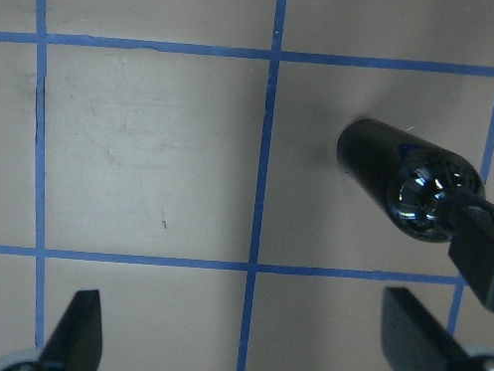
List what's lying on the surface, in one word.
Cylinder
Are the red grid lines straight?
The lines are blue, and fairly straight.
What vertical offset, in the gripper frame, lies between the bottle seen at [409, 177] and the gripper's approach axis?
0.6 cm up
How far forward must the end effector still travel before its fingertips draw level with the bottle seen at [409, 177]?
about 18.0 cm
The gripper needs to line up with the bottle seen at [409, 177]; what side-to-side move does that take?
14.0 cm to the right
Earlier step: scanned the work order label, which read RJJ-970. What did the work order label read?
RJJ-970
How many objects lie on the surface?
Just one
